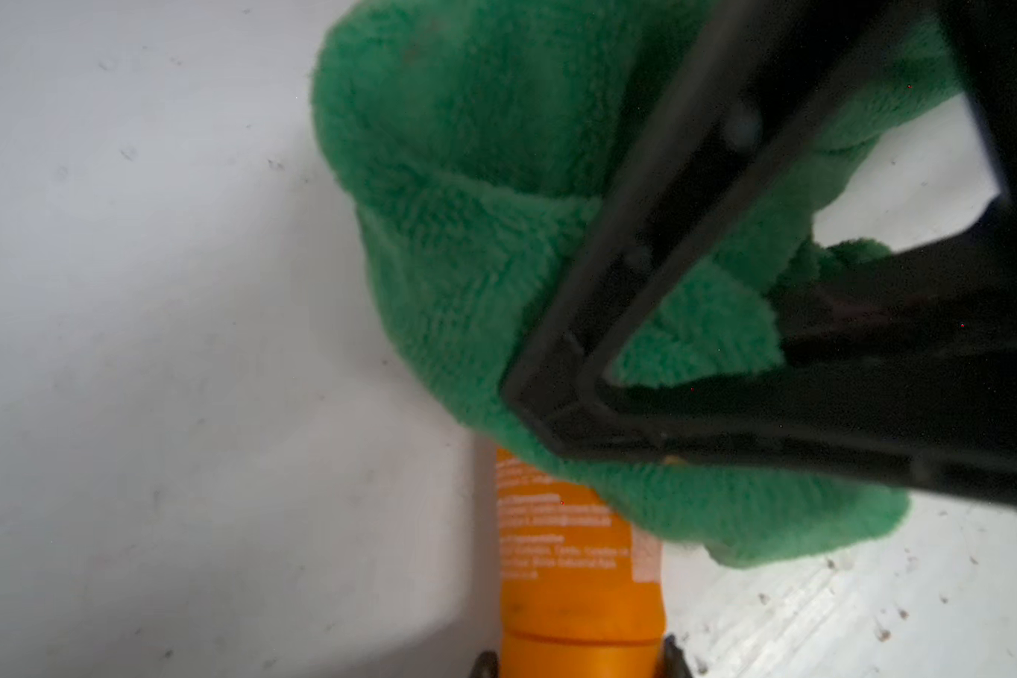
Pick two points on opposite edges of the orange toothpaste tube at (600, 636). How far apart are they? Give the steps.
Physical span ≈ 2.8 cm
Edges: (502, 635), (662, 637)
Span in pixels = √((662 − 502)² + (637 − 635)²) = 160 px
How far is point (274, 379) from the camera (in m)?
0.10
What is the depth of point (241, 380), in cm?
10.4
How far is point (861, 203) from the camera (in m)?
0.14
